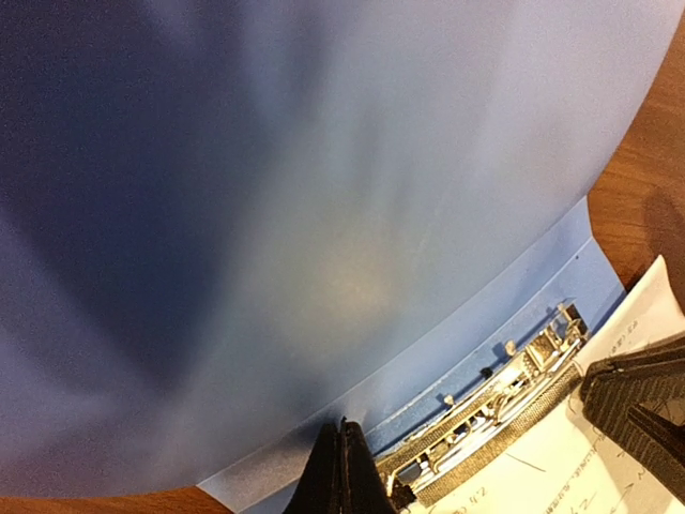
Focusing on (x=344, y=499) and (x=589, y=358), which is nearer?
(x=344, y=499)

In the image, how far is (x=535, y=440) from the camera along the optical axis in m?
0.10

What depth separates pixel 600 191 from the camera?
0.407 feet

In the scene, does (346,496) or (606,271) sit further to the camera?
(606,271)

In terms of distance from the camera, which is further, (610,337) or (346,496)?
(610,337)

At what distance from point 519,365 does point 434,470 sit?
0.137ft

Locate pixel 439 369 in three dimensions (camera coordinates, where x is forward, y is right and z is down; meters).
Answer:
(0.102, 0.030, 0.036)

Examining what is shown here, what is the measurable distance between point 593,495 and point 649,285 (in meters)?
0.09

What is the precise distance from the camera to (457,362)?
103 millimetres

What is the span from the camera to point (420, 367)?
0.334 feet

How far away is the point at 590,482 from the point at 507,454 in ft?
0.15

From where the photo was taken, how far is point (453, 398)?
9.8 cm

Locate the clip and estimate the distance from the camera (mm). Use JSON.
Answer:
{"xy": [503, 402], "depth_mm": 97}

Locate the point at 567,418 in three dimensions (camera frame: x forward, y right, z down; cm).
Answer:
(9.9, 7.8, 5.7)

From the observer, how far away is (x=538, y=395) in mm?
99

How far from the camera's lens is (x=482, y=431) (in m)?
0.10

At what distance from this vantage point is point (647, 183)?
0.13m

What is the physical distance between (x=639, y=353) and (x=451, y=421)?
6.5cm

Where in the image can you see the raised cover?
(268, 214)
